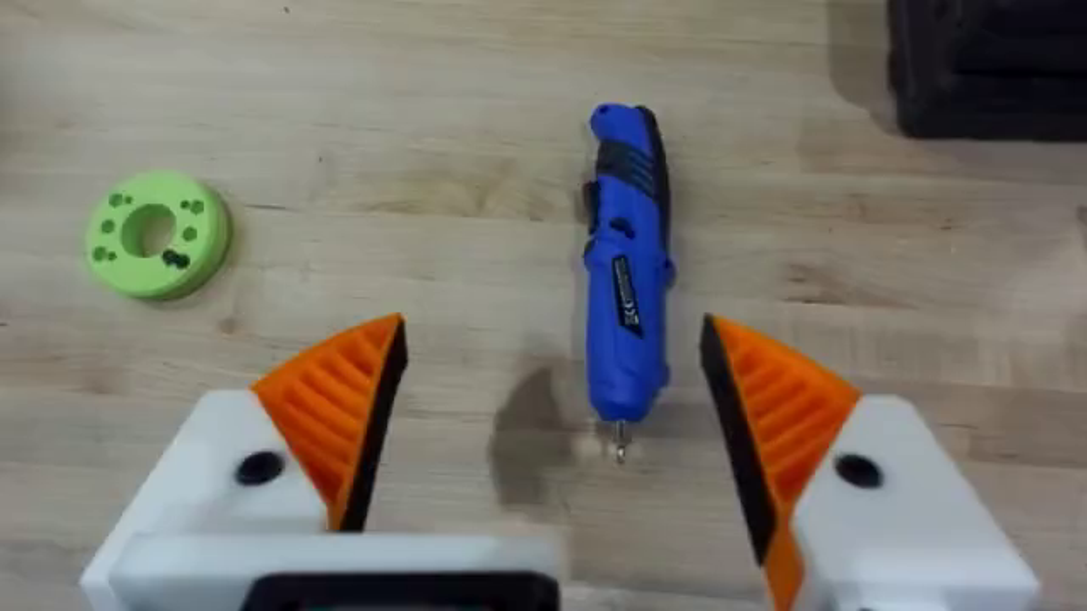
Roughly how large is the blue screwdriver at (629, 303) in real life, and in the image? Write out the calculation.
Real span ≈ 20.2 cm
Opposite edges: (626, 105), (631, 423)
Span in the image = √((631 - 626)² + (423 - 105)²) = 318 px
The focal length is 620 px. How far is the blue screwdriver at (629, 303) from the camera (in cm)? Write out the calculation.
Depth = focal length × real span / span in the image = 620 × 20.2 / 318 = 39.4 cm
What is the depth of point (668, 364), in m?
0.40
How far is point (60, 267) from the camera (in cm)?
43.2
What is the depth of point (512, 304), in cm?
41.4
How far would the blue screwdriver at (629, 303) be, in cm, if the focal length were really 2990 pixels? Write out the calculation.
Depth = focal length × real span / span in the image = 2990 × 20.2 / 318 = 189.9 cm
